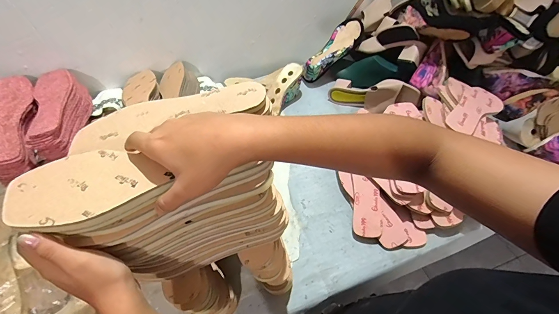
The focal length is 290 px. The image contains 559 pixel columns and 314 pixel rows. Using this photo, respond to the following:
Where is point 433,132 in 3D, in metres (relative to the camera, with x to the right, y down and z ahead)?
(0.153, -0.025, 0.290)

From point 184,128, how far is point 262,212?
0.489ft

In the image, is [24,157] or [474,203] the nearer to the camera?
[474,203]

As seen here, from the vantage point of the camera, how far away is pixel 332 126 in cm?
26.4

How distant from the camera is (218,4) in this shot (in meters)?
0.777

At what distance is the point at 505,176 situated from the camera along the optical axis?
9.24 inches

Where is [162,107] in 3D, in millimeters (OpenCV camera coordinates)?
(-149, -63, 372)

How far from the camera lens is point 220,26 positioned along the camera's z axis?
2.696 feet

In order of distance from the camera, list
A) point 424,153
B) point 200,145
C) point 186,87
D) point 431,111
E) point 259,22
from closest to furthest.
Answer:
1. point 200,145
2. point 424,153
3. point 431,111
4. point 186,87
5. point 259,22

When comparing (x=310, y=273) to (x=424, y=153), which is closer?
(x=424, y=153)

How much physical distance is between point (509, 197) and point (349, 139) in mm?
130

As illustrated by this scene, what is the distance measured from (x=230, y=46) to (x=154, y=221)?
697 millimetres

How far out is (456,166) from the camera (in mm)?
262

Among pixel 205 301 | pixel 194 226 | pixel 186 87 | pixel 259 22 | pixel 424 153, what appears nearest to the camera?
pixel 424 153

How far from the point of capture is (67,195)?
0.882 ft

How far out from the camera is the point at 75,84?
2.333ft

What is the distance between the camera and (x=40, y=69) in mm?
730

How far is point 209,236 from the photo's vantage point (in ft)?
1.148

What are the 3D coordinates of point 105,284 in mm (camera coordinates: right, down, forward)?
(-158, 116, 265)

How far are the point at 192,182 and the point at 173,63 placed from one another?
70.0 centimetres

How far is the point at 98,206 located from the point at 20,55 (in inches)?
27.21

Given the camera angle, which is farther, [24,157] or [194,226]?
[24,157]

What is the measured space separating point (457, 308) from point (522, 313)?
3.5 cm
